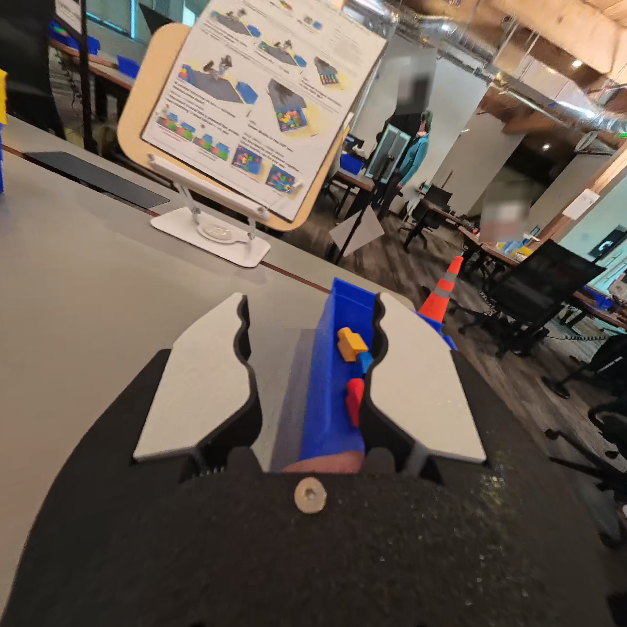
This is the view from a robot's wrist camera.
Prompt: Tell me which of pixel (294, 250) and pixel (621, 36) is more distant from the lens. Reply in plain English.
Response: The farther one is pixel (621, 36).

Prompt: What's the z-distance of pixel (253, 273) from the camera (centimetres)? A rough figure will do. Reply in plain English.
Response: About 54 centimeters from the camera.

Prompt: Give me the depth of pixel (486, 83). Answer in centimetres. A rough figure will do. Reply in plain English.
Response: Its depth is about 476 centimeters.

Prompt: Depth reading at pixel (271, 170) (centimetres)? A rough figure will do. Reply in plain English.
Response: Around 46 centimeters.

Prompt: Relative to pixel (193, 409), how far back does pixel (293, 42) sit (centimetres)? A rough figure will do. Reply in plain English.
Response: 39 centimeters farther.

